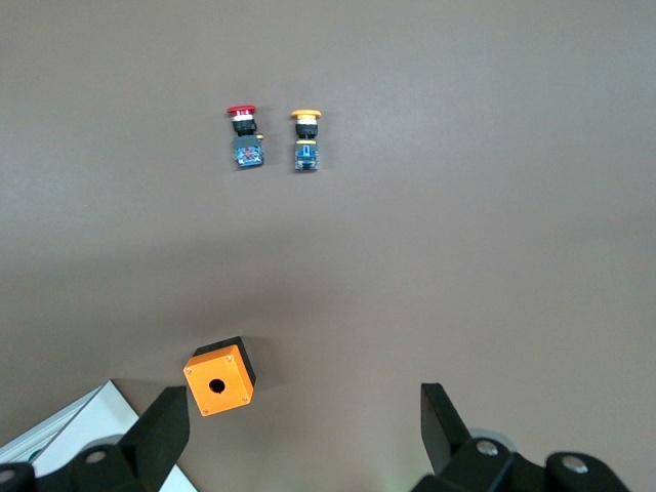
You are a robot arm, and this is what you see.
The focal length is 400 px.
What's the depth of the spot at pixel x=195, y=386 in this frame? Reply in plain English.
The camera is separated from the spot at pixel x=195, y=386 by 54.0 cm.
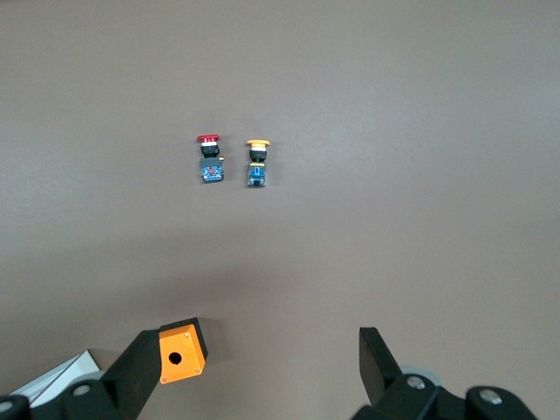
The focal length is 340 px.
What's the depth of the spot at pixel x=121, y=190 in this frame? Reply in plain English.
The camera is separated from the spot at pixel x=121, y=190 by 59.1 cm.
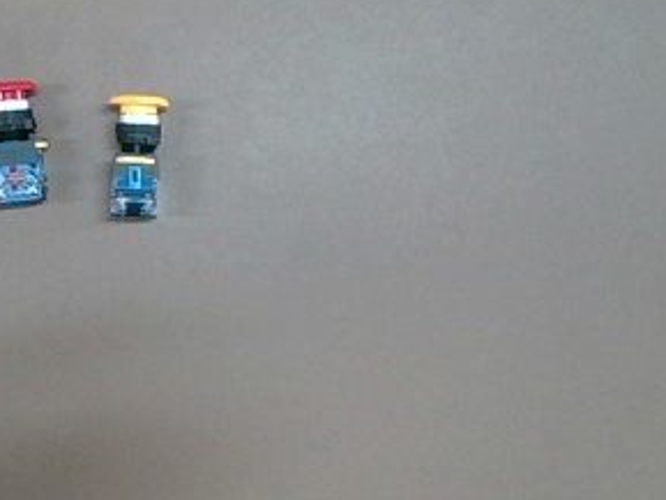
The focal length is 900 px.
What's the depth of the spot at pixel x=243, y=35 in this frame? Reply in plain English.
The camera is separated from the spot at pixel x=243, y=35 by 59.3 cm.
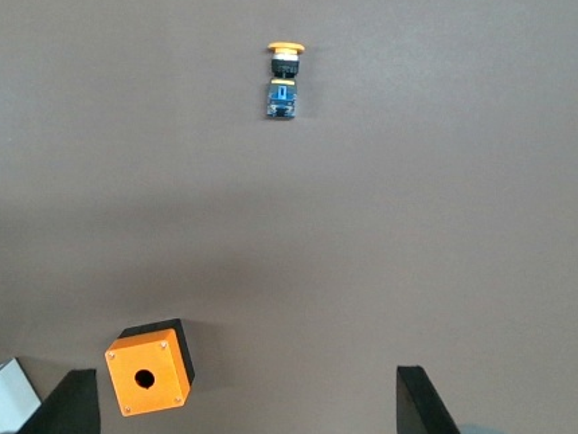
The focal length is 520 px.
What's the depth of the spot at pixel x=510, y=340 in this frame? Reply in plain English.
The camera is separated from the spot at pixel x=510, y=340 by 61.5 cm.
